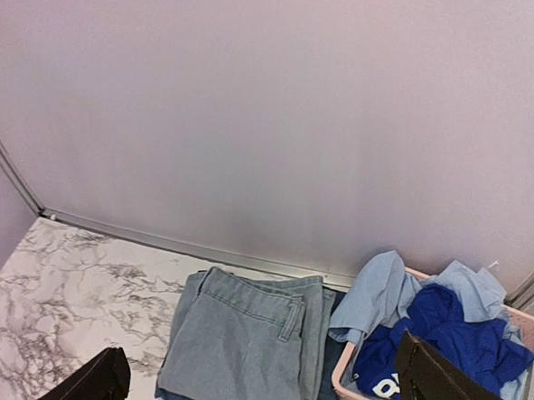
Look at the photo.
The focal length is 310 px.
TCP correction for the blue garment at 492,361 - 34.5 centimetres right, 24.8 centimetres down
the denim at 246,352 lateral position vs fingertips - 1.0 centimetres left
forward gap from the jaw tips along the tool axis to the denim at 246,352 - 21.2 centimetres
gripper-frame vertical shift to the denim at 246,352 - 26.1 centimetres down
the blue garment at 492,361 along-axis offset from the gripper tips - 13.0 centimetres
